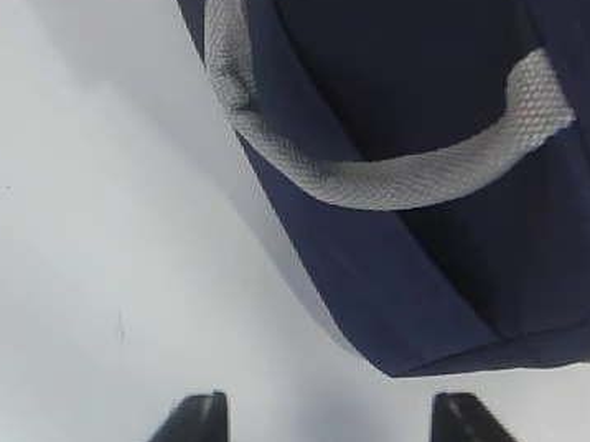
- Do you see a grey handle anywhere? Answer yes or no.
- Yes
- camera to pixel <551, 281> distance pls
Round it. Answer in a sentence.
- From the viewpoint of this photo, pixel <551, 281> is 23 centimetres away.
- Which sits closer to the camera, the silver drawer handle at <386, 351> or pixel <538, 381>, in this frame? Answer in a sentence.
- I don't see any silver drawer handle in this image.
